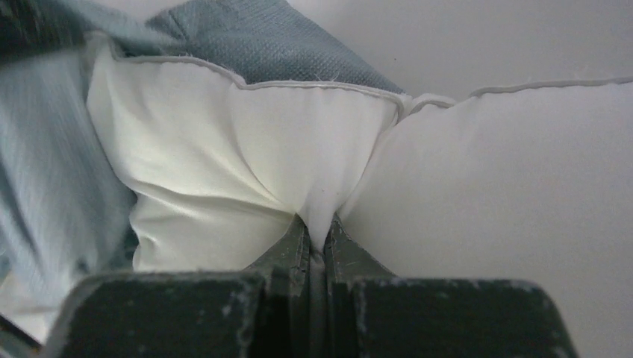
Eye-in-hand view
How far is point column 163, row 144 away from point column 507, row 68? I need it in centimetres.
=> about 27.1 centimetres
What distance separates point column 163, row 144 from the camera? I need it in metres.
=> about 0.170 metres
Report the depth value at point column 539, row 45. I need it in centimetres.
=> about 26.5 centimetres
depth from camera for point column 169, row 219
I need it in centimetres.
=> about 16.8 centimetres
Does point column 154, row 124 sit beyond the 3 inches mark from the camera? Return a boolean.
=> true
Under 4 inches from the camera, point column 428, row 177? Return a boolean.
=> false
